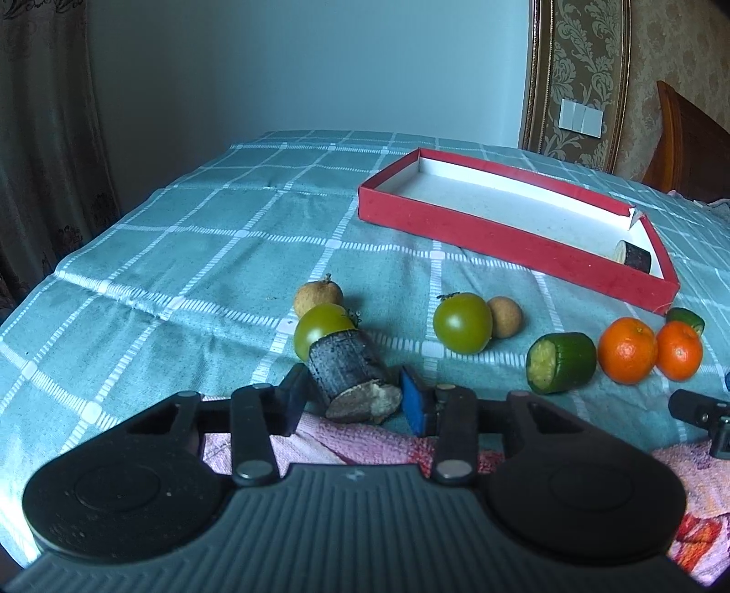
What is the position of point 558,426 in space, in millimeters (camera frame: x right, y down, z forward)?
(56, 38, 76)

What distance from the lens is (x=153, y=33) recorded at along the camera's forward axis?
60.7 cm

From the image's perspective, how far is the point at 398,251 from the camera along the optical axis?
281 mm

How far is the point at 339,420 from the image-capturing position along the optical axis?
0.460 ft

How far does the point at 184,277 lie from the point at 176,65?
0.817 meters

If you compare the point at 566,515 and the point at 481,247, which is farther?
the point at 481,247

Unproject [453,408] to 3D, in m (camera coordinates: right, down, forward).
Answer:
(0.027, 0.033, 0.087)

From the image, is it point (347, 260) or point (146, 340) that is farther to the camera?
point (347, 260)

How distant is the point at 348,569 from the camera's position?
3.6cm

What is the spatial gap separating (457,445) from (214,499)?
0.052 m

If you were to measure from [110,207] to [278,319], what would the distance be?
3.311 feet

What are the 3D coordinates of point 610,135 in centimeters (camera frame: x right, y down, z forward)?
(80.8, -48.7, 76.7)

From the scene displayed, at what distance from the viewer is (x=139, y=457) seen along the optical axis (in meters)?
0.055

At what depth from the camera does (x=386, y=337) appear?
204 millimetres

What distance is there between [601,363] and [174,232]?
0.385 meters

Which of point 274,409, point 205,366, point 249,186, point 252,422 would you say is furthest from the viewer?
point 249,186

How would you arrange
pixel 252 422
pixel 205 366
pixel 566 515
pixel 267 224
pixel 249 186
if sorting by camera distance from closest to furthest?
pixel 566 515
pixel 252 422
pixel 205 366
pixel 267 224
pixel 249 186

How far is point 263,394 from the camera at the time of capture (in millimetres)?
102

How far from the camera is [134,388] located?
161 millimetres

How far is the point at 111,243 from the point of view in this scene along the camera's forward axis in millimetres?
302

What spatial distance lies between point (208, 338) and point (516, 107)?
0.949m

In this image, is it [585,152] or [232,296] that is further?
[585,152]

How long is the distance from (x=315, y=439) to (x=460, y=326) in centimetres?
9.8
